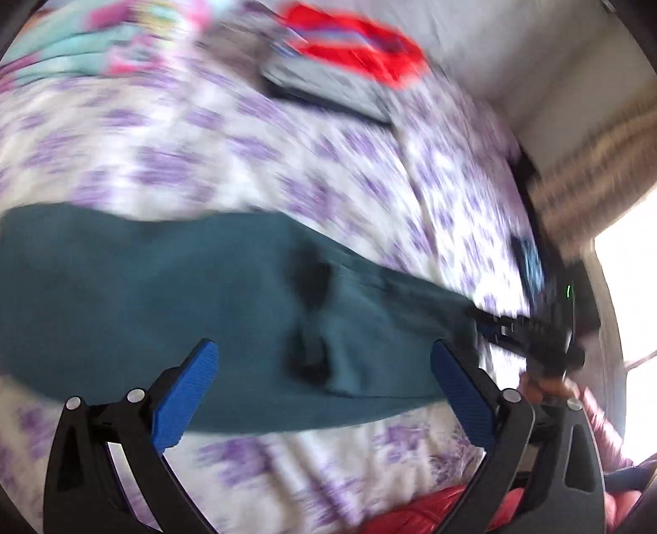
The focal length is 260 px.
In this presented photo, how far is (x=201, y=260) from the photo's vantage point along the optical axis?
16.5cm

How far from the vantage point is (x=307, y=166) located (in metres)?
0.28

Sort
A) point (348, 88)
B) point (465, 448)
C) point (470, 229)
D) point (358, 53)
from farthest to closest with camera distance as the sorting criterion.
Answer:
point (470, 229)
point (348, 88)
point (358, 53)
point (465, 448)

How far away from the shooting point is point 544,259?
2.167 ft

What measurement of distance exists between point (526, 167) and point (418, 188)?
70.1 centimetres

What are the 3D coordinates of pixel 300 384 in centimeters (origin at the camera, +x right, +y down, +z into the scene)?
(-2.0, 8.4, 17.0)

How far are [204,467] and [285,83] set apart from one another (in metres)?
0.44

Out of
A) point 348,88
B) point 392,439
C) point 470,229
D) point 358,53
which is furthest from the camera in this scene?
point 470,229

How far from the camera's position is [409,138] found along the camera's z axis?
484mm

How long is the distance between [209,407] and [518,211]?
37.05 inches

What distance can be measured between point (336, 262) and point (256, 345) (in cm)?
10.2

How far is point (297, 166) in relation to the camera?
10.93 inches

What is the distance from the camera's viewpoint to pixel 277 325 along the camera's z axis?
0.18 metres

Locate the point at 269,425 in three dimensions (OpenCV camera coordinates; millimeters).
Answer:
(-39, 105, 145)

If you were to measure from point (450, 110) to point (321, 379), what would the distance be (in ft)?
2.69

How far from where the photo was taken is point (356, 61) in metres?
0.29

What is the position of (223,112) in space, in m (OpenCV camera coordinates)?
(-0.128, -0.190, 0.256)

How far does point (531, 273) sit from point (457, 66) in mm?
638

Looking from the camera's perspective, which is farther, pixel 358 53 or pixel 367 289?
pixel 358 53

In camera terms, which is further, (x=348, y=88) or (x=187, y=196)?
(x=348, y=88)

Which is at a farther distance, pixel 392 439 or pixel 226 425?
pixel 392 439

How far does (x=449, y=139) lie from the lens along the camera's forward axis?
61.9 centimetres

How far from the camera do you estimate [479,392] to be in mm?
66
